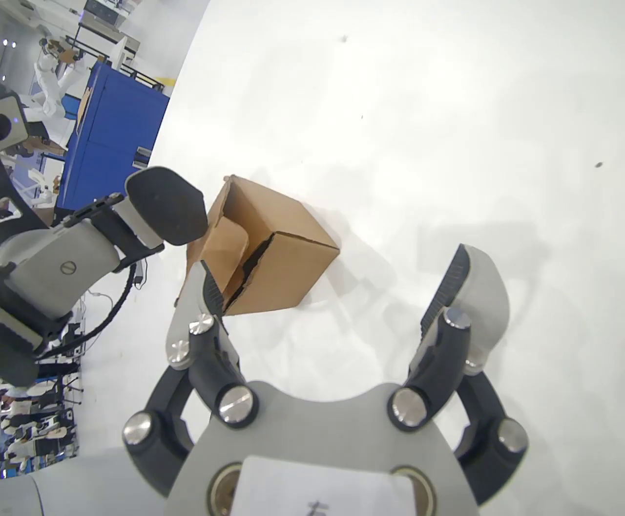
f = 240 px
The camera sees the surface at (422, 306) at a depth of 16.6 cm.
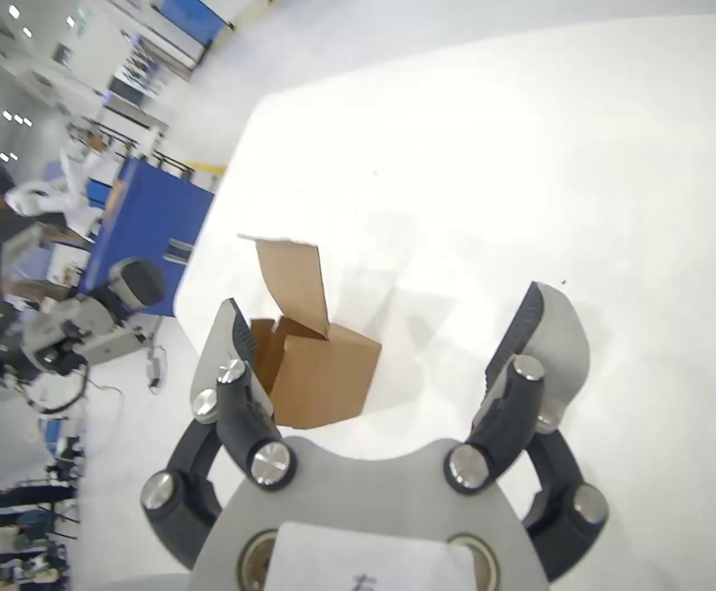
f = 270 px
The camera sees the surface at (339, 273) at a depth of 34.7 cm.
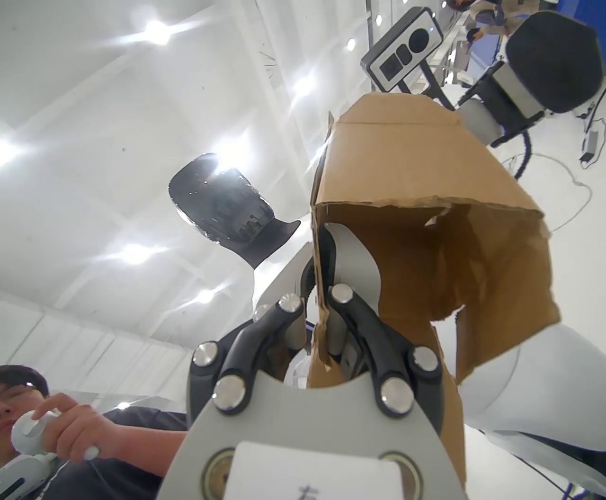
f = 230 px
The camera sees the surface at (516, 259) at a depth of 10.0 cm.
